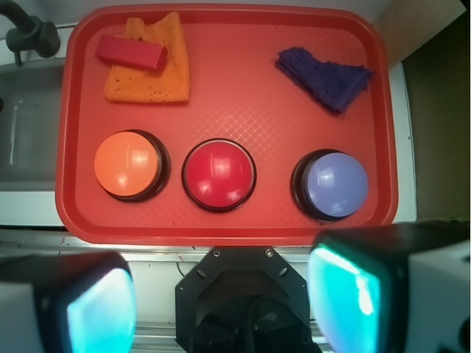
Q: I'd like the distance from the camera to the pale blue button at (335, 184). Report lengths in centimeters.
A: Looks like 25.4 cm.
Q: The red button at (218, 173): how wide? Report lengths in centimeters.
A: Maybe 8.0 cm.
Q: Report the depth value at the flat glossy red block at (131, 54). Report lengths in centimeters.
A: The flat glossy red block at (131, 54) sits about 27.6 cm away.
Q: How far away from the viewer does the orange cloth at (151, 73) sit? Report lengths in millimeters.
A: 285 mm, roughly.
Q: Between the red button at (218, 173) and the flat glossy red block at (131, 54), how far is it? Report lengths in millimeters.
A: Somewhere around 175 mm.
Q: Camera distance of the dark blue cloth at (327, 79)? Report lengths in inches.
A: Depth: 11.0 in.
